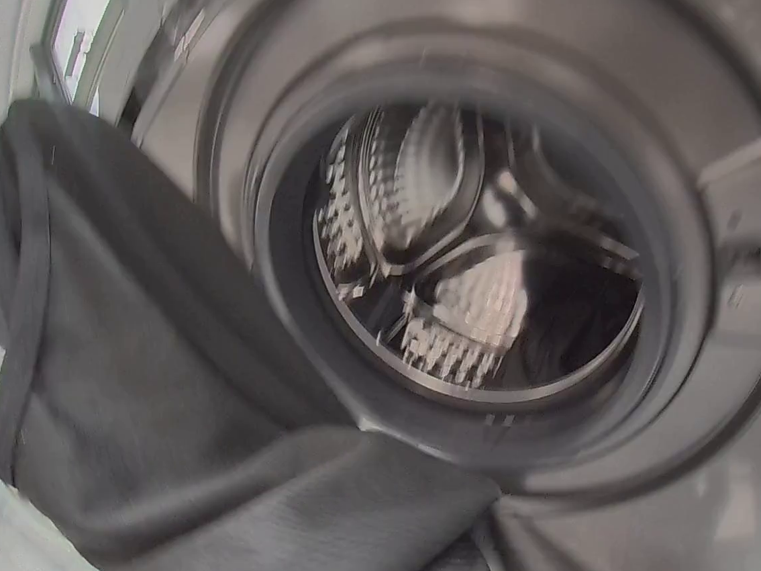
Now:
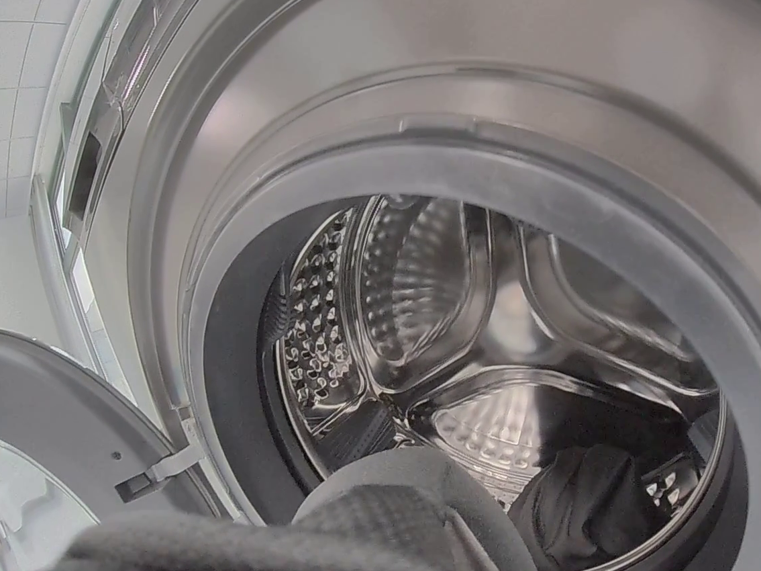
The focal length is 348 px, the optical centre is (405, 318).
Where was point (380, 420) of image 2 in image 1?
[391, 294]
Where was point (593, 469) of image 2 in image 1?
[567, 317]
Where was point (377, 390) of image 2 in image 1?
[386, 270]
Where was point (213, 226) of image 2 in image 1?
[285, 125]
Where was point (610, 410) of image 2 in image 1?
[581, 276]
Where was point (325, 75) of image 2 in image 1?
[371, 26]
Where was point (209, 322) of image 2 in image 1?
[278, 197]
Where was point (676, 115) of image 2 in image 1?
[570, 54]
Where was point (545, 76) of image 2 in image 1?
[502, 34]
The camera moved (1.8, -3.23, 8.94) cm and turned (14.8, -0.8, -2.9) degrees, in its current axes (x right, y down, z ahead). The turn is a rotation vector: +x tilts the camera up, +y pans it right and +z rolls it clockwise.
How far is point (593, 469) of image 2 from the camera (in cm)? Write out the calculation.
Match in image 1: (567, 317)
Lens distortion: too large to triangulate
Depth ≈ 28.4 cm
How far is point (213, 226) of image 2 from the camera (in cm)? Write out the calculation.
Match in image 1: (285, 125)
Lens distortion: too large to triangulate
Depth ≈ 14.9 cm
